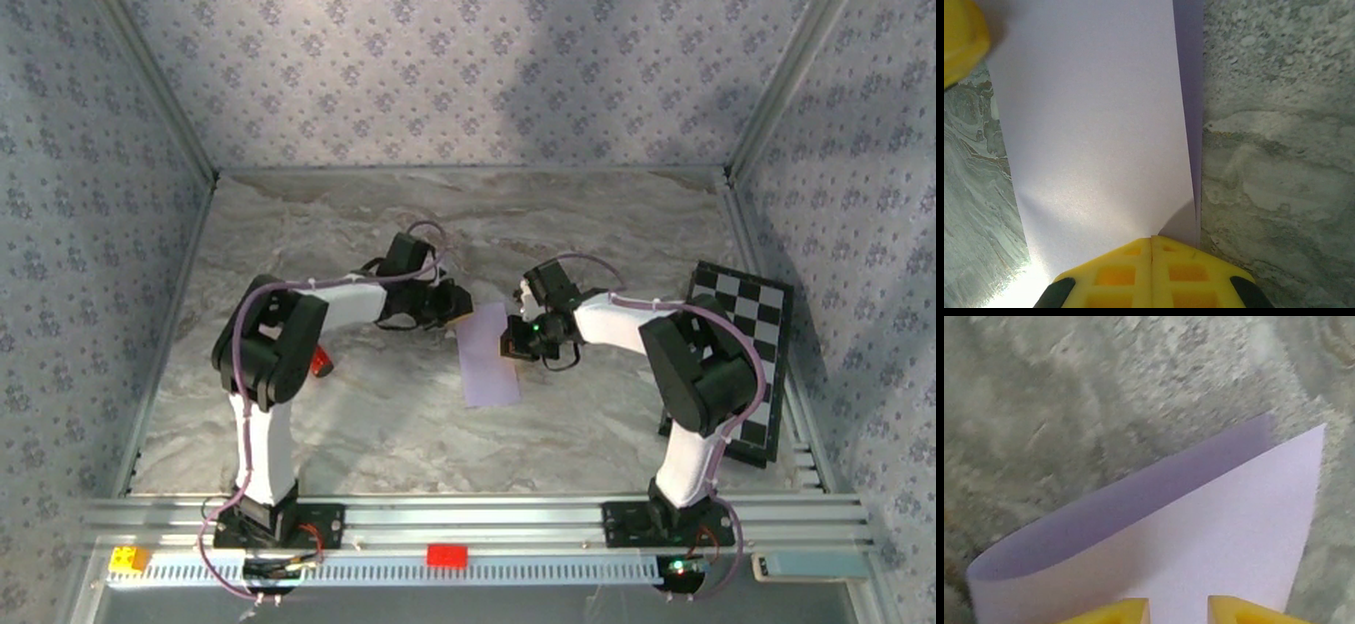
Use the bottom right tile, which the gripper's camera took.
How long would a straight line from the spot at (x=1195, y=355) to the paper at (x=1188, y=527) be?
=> 1.7 inches
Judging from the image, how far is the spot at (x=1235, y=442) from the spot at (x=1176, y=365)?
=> 1.3 inches
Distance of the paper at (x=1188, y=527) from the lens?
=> 5.1 inches
